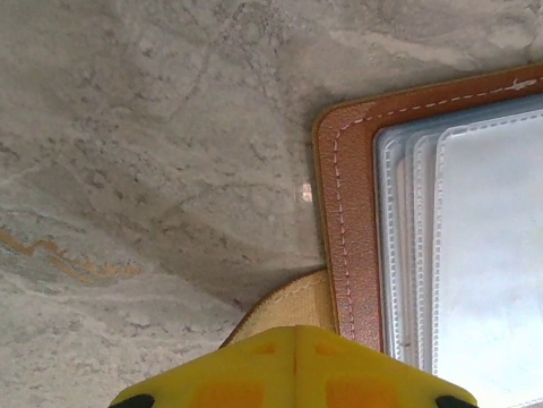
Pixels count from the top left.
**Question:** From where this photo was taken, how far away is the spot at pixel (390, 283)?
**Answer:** 10.8 centimeters

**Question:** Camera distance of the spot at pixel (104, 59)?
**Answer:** 7.8 centimeters

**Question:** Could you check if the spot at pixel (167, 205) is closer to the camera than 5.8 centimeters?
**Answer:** nope

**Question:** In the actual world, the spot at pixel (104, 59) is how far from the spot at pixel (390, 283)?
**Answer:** 8.0 centimeters

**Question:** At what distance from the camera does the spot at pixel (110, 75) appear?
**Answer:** 7.9 centimeters

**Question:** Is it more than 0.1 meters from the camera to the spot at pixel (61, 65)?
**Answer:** nope

